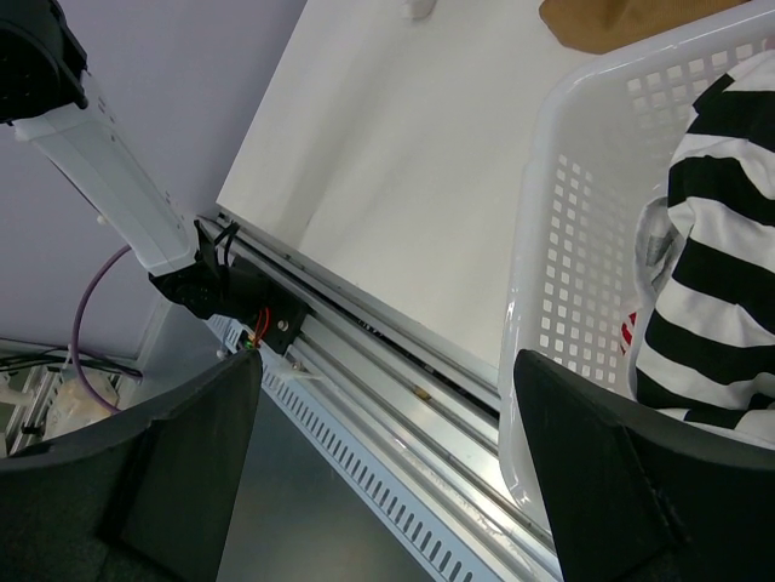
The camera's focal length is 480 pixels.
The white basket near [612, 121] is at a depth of 29 centimetres.
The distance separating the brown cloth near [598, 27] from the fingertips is 37 centimetres.
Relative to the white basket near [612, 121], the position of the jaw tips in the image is lower.
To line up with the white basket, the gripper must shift right.
